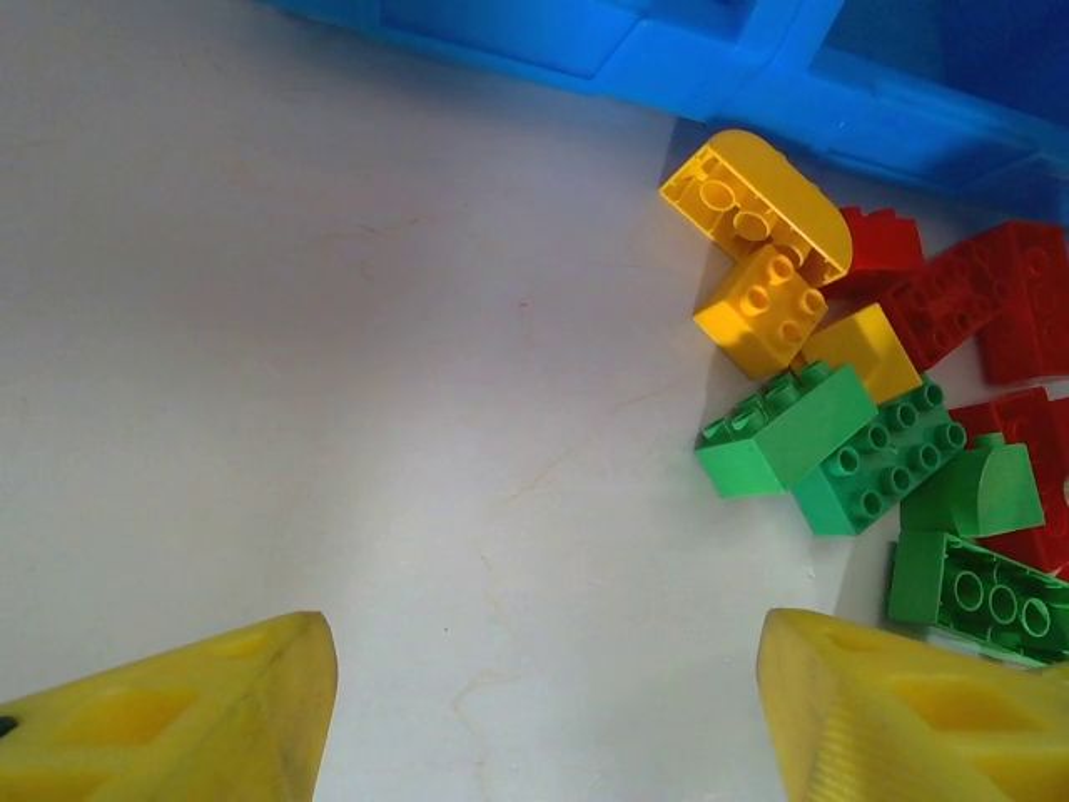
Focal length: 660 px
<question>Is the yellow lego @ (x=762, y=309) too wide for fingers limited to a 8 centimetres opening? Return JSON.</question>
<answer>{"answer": false}</answer>
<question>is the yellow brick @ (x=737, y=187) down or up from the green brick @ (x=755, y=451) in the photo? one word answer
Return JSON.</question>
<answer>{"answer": "up"}</answer>
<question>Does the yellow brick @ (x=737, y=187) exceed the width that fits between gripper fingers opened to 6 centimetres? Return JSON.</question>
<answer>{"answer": false}</answer>
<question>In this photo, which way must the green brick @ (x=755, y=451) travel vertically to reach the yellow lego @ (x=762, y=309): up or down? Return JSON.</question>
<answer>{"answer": "up"}</answer>
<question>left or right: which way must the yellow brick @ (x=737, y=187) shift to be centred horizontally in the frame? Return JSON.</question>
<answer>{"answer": "left"}</answer>
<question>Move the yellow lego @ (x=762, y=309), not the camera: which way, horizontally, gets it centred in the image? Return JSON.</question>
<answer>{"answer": "left"}</answer>
